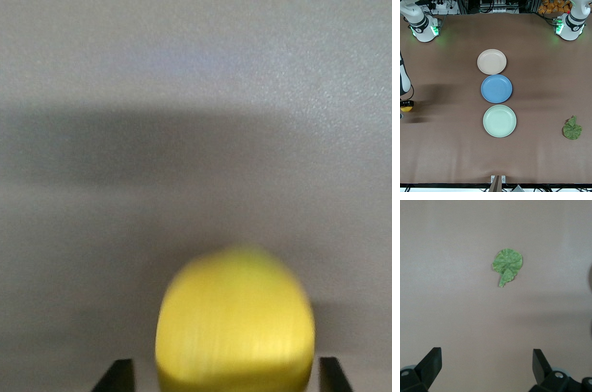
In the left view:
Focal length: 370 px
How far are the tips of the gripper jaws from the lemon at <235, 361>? Something like 1.8 in.
